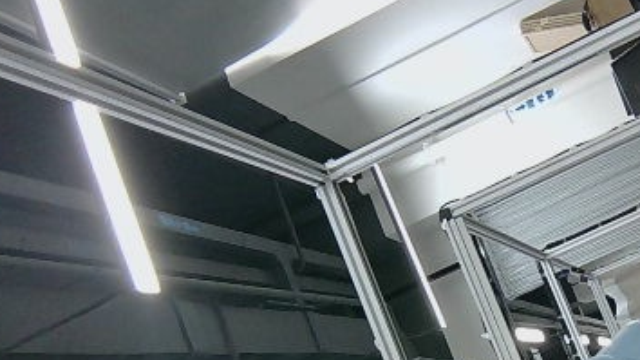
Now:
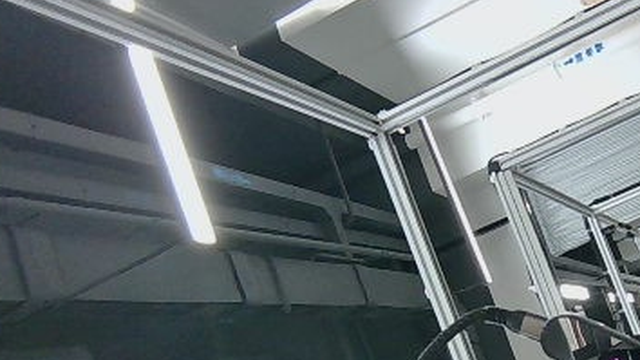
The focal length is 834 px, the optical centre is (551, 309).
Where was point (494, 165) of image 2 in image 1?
[445, 212]
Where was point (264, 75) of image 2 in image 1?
[208, 125]
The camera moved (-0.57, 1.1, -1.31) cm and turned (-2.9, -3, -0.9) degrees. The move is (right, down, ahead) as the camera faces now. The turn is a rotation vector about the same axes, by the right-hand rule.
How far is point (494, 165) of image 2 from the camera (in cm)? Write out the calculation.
Match in image 1: (445, 212)
Lens distortion: small
Corrected for the turn = (445, 212) rotated by (2.9, 3, 0.9) degrees = (490, 168)
Shift in x = 490 - 494 = -4 px, too small to triangulate
Depth: about 234.2 cm
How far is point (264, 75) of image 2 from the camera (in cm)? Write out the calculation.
Match in image 1: (208, 125)
Lens distortion: small
Corrected for the turn = (208, 125) rotated by (2.9, 3, 0.9) degrees = (257, 79)
Shift in x = 257 - 264 = -7 px, too small to triangulate
Depth: about 126.6 cm
